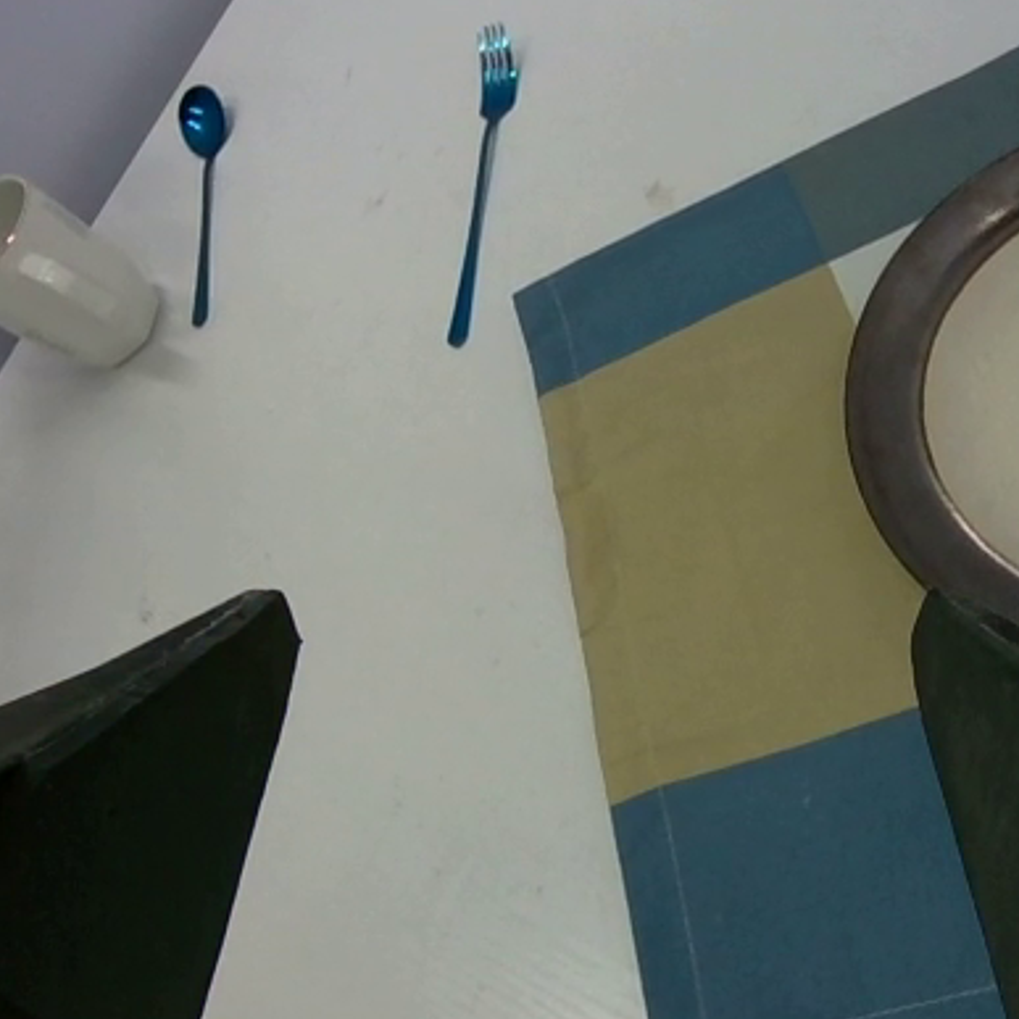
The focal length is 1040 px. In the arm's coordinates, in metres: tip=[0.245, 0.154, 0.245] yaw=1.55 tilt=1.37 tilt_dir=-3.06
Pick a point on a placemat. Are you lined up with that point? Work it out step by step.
Placemat: pixel (738, 525)
Going straight down, the gripper lands at: (925, 841)
Gap right in the picture ≈ -0.057 m
Gap up in the picture ≈ 0.125 m
Picture right, in the arm's axes = (cos(yaw), sin(yaw)) = (cos(1.55), sin(1.55)) = (0.021, 1.000)
Picture up, in the arm's axes = (-sin(yaw), cos(yaw)) = (-1.000, 0.021)
Move = gap right × picture right + gap up × picture up = -0.057 × (0.021, 1.000) + 0.125 × (-1.000, 0.021) = (-0.126, -0.054) m
Goal = tip + move = (0.245, 0.154) + (-0.126, -0.054) = (0.119, 0.100) m
Distance to move = √((-0.126)² + (-0.054)²) = 0.137 m
Lined up (within 0.02 m)? 0.137 ≥ 0.02, so no
